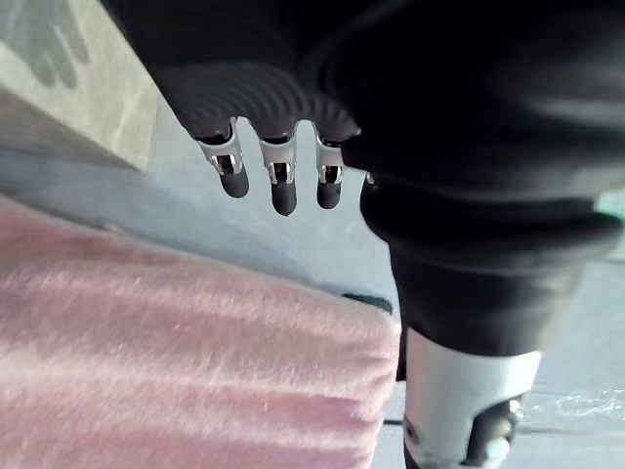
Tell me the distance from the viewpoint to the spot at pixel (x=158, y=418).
20.1cm.
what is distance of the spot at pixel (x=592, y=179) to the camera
Estimated at 5.2cm.
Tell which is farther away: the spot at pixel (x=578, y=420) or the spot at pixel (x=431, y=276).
The spot at pixel (x=578, y=420) is the farther one.
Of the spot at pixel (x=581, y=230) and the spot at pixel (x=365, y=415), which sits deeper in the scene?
The spot at pixel (x=365, y=415), by depth.
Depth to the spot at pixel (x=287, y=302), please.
Maybe 20.8cm.
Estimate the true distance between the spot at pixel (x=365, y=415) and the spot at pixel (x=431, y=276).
That's roughly 20.1cm.
